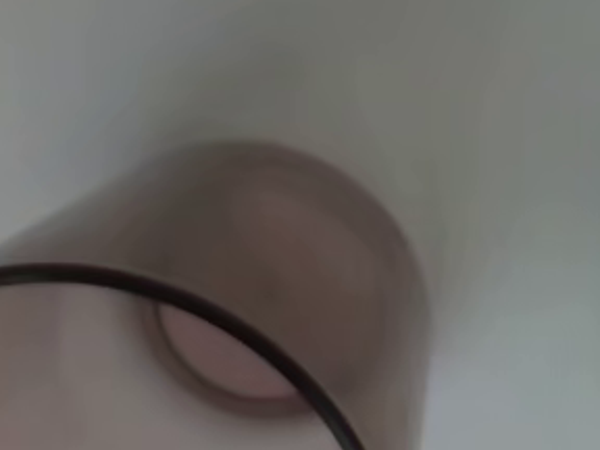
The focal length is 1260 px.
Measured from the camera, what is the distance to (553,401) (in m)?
0.222

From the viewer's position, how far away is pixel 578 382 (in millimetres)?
220

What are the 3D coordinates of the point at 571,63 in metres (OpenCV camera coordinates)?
(0.045, -0.027, 0.209)

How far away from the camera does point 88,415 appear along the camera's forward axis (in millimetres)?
224

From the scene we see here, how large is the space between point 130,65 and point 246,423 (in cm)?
6.8

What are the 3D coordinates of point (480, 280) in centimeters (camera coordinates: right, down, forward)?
(3.1, 1.0, 22.0)

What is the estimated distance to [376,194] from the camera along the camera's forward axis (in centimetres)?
22.1

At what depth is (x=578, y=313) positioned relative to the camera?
0.218 m

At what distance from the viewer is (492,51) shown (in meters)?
0.211

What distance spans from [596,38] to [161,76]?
0.248 feet

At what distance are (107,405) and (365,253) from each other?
0.052 m

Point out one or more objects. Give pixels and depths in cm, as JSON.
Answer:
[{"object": "cup", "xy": [98, 401], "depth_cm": 22.6}]

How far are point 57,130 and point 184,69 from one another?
0.026 meters

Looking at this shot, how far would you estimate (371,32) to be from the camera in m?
0.215

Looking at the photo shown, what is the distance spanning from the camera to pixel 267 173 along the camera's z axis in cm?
22.2
